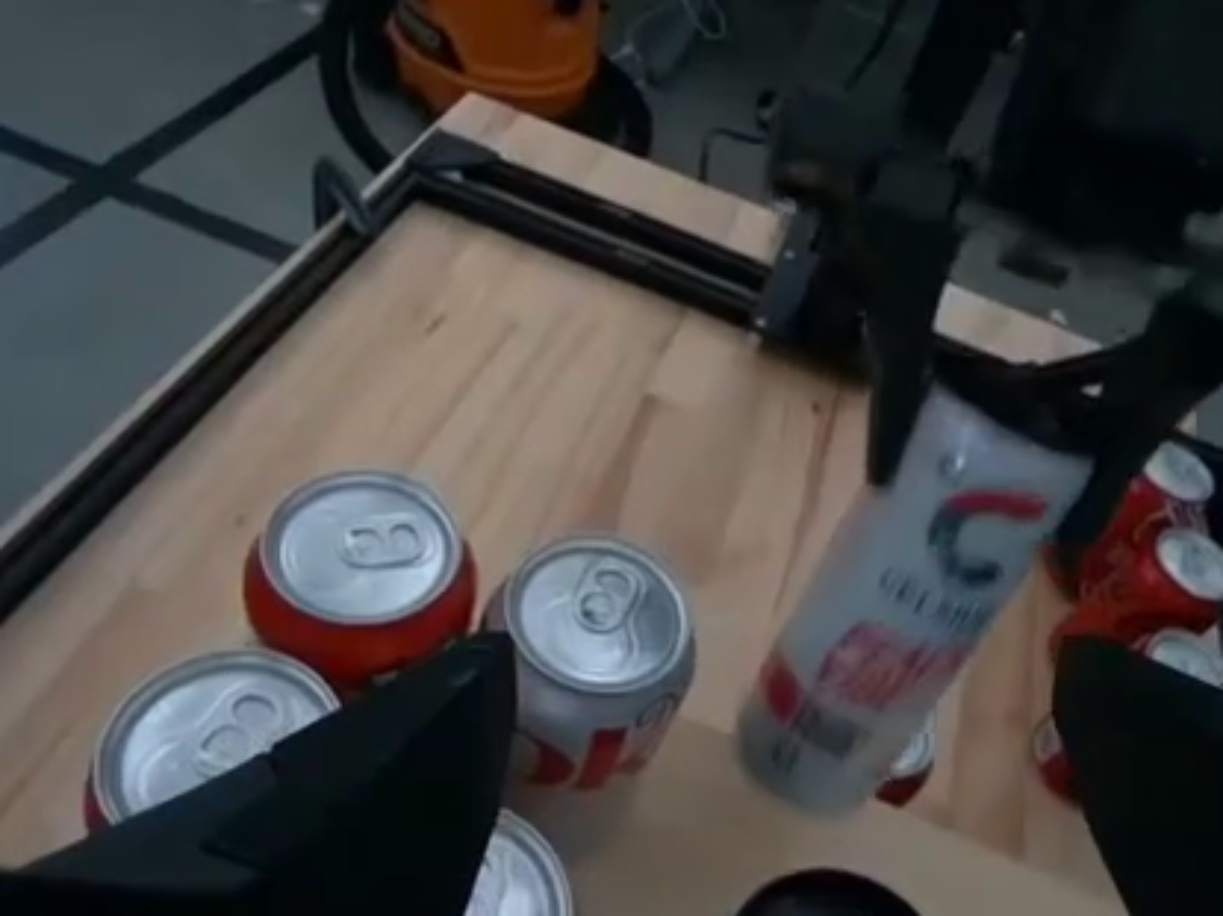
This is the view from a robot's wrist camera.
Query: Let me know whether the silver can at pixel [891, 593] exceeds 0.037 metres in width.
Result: yes
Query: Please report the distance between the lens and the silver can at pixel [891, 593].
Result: About 0.279 metres.
